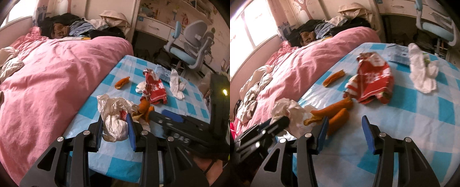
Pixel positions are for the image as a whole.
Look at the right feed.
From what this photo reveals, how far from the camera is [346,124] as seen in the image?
14.3 cm

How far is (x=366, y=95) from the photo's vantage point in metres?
0.158

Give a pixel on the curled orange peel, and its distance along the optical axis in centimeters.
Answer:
(335, 113), 14.4 centimeters

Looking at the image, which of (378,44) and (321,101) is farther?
(378,44)

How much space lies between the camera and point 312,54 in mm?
307

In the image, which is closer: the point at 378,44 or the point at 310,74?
the point at 310,74

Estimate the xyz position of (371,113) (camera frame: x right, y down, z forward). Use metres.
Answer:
(0.045, 0.028, 0.142)

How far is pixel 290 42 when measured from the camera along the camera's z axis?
0.807m

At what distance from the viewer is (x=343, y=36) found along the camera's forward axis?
0.382 m

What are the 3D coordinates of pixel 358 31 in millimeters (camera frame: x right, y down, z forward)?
(82, -382, 408)

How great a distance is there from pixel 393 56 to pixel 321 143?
244 mm

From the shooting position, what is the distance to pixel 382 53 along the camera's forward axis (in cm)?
25.3

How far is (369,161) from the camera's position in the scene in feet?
0.308

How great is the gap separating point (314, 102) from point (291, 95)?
8.5 cm

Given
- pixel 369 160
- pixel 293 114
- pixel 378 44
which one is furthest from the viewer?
pixel 378 44

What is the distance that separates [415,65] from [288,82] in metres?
0.349

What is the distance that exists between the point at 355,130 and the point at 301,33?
49.65 inches

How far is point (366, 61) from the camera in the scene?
181 mm
